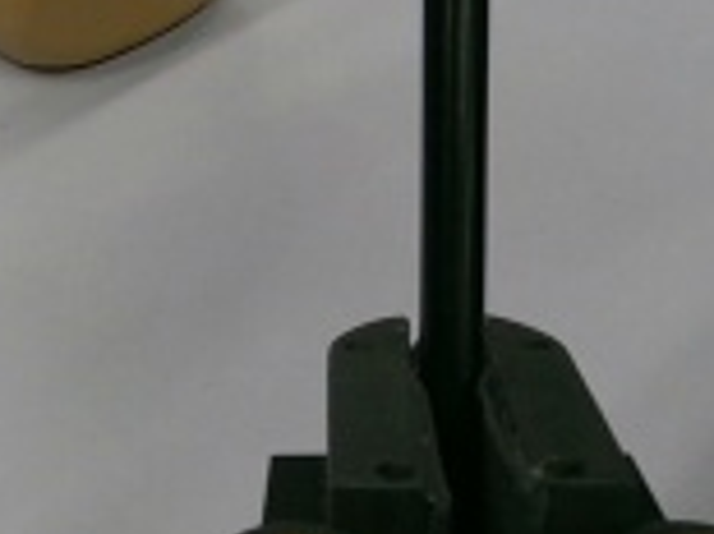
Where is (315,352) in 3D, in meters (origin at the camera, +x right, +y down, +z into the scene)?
(-0.009, 0.019, 0.221)

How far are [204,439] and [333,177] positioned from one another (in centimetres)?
8.5

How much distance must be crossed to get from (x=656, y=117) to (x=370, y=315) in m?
0.107

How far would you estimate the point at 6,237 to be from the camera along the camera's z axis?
244 millimetres

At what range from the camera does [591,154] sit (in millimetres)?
268

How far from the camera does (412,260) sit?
24.1 cm

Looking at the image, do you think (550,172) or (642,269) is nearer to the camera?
(642,269)

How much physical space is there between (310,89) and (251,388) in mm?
104

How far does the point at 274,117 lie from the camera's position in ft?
0.906

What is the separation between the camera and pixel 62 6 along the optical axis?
27.1cm

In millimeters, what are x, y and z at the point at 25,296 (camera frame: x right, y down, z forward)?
(-77, 7, 230)

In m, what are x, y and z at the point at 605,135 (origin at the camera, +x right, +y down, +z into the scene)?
(0.066, -0.035, 0.273)

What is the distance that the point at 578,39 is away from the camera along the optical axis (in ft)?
0.995

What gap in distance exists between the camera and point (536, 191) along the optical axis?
10.13 inches

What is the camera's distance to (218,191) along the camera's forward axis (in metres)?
0.256

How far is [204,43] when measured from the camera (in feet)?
0.984

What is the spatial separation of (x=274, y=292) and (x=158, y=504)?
6.0 cm

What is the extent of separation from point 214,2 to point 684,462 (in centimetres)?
19.8

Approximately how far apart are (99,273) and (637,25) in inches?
7.03
